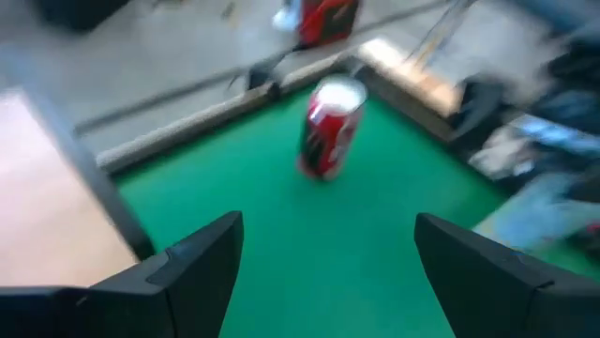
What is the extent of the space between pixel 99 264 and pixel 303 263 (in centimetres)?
21.6

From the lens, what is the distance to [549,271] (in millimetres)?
64

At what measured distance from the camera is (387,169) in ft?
1.504

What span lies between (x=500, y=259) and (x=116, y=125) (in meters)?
1.776

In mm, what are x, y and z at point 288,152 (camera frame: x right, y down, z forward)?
(-21, -29, 450)

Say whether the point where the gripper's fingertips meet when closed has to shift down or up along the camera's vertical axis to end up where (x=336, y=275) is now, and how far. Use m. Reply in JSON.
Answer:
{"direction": "down", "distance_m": 0.098}

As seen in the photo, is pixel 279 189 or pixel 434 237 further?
pixel 279 189

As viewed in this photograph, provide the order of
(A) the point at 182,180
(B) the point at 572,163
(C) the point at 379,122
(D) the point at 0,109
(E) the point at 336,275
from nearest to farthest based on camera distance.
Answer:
1. (D) the point at 0,109
2. (B) the point at 572,163
3. (E) the point at 336,275
4. (A) the point at 182,180
5. (C) the point at 379,122

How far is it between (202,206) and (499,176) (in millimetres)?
443

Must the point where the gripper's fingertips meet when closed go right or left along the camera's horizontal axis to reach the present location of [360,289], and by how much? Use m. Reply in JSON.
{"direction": "right", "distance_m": 0.054}

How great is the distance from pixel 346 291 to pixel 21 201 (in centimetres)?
29.1

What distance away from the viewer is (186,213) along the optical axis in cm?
36.6

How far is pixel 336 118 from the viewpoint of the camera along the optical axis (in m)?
0.330

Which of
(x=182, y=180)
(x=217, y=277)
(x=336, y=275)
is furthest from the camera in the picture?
(x=182, y=180)

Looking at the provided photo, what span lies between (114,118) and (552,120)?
176.5 centimetres

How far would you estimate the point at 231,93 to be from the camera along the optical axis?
5.929 feet

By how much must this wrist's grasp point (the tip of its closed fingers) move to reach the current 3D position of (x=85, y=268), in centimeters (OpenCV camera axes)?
(-13.5, 3.6, 6.3)

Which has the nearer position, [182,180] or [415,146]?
[182,180]

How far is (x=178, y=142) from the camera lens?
42.5 centimetres

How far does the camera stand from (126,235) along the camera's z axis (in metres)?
0.189

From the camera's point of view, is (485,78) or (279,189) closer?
(485,78)

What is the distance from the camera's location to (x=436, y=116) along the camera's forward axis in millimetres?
545

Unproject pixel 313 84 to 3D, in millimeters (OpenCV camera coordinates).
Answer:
(20, -161, 555)

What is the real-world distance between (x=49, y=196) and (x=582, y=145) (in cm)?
40.0

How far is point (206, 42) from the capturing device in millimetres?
2096

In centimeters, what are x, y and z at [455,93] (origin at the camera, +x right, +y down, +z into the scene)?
(32.0, -16.5, 63.5)

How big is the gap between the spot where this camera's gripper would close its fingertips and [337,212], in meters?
0.292
